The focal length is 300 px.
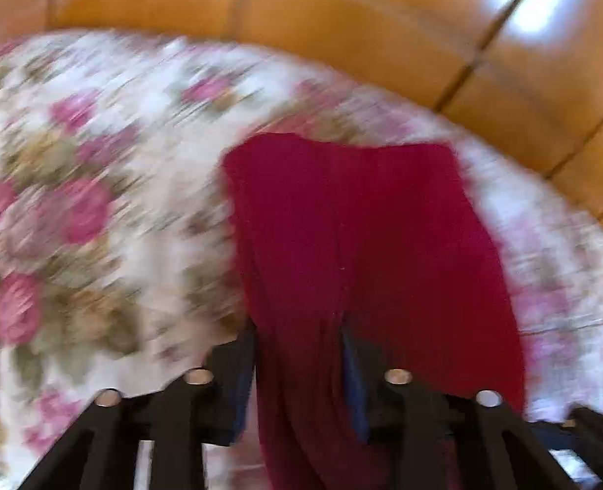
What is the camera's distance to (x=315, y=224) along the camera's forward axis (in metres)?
0.186

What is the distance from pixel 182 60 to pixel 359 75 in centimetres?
29.5

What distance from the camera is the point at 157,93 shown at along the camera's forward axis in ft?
0.848

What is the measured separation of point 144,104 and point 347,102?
0.808 ft

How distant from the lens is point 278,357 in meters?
0.134

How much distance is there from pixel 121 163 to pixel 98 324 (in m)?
0.131

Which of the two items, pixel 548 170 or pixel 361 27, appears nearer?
pixel 361 27

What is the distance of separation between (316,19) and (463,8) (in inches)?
9.45

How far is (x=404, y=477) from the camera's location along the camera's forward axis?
0.145ft

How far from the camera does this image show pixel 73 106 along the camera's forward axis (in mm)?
216

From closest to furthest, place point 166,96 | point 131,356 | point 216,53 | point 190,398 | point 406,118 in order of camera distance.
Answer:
1. point 190,398
2. point 131,356
3. point 166,96
4. point 216,53
5. point 406,118

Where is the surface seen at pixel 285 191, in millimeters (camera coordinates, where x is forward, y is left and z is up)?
(197, 10, 35)

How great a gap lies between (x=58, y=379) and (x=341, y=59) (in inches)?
21.06

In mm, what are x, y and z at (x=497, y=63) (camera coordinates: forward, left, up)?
(384, -348, 320)

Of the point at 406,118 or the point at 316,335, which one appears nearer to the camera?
the point at 316,335

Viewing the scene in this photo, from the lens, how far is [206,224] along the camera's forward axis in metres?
0.206

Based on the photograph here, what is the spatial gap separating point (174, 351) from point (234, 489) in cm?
8.5

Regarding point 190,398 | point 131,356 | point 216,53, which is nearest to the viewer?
point 190,398

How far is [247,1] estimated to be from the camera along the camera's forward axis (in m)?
0.351

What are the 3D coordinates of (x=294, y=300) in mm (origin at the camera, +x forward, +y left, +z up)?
(153, 3, -28)

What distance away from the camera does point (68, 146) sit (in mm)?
196

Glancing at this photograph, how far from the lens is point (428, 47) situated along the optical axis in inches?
15.44

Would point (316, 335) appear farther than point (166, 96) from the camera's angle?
No
